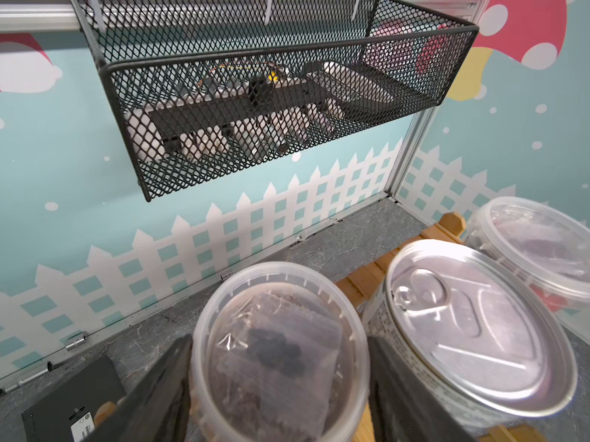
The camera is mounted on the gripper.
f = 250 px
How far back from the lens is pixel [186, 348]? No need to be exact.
8 centimeters.
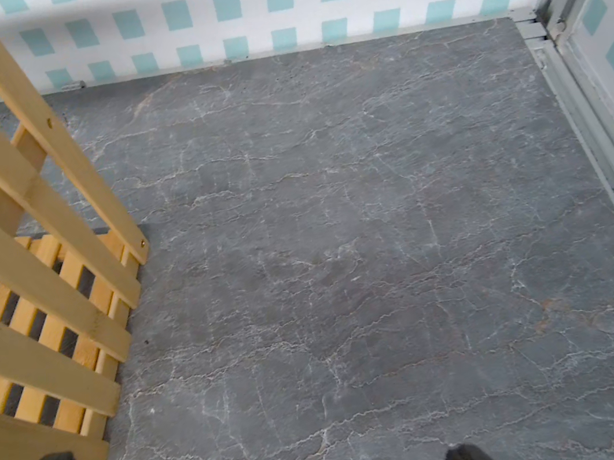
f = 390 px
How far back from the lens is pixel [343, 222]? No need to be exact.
34 centimeters.
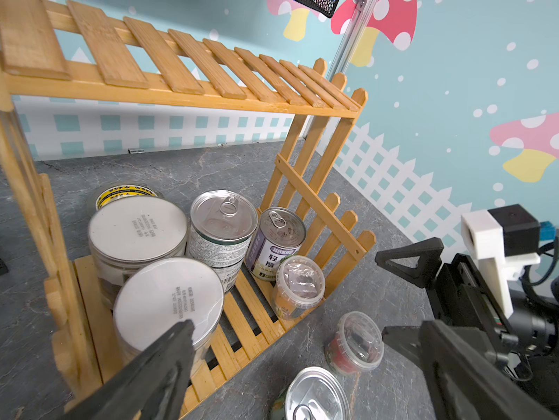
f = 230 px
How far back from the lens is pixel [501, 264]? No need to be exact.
18 centimeters.
